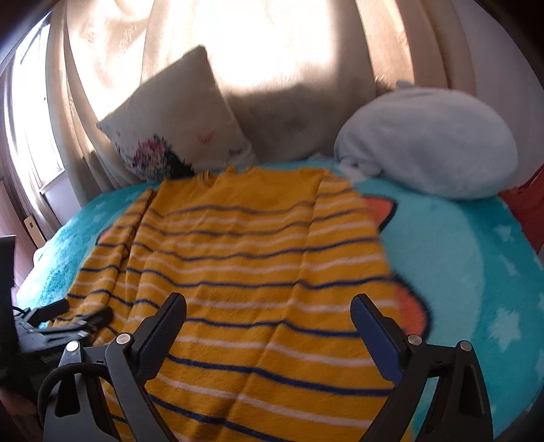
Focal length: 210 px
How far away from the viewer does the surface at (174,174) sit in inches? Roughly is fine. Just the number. 17
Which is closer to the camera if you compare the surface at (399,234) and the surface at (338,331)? surface at (338,331)
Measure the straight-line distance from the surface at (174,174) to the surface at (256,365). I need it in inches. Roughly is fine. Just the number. 17
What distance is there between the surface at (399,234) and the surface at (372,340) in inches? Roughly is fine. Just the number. 7
